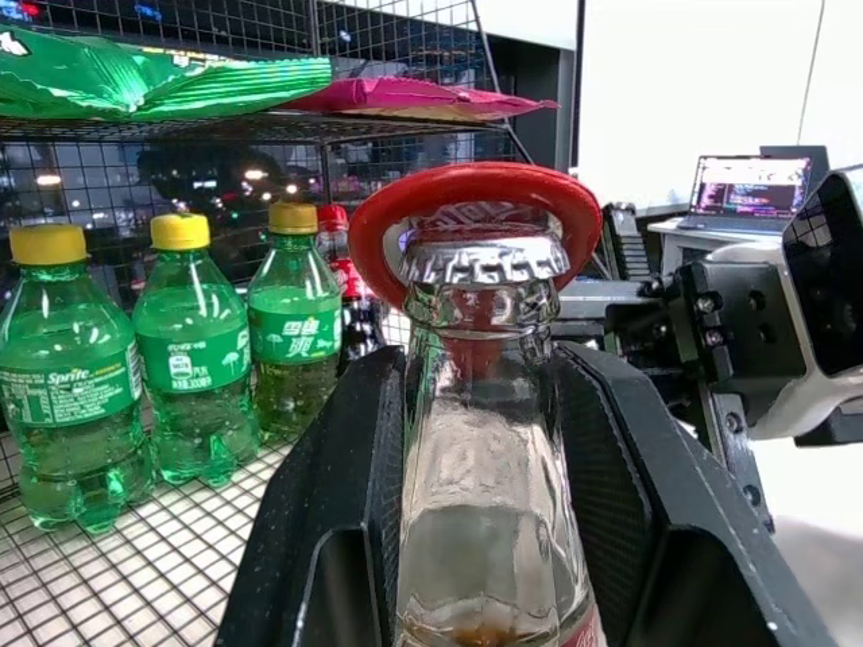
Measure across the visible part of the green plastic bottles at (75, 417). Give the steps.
True size ≈ 16.3 cm
Opposite edges: (49, 225), (91, 531)
Size in the image = √((91 − 49)² + (531 − 225)²) = 309 px
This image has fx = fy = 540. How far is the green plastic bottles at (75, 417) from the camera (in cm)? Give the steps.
Distance = focal length × true size / size in the image = 540 × 16.3 / 309 = 28.5 cm
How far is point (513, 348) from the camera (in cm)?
9.5
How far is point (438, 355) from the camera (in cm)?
9.8
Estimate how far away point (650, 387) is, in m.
0.081
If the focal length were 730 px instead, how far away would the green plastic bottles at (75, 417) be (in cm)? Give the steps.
Distance = focal length × true size / size in the image = 730 × 16.3 / 309 = 38.5 cm
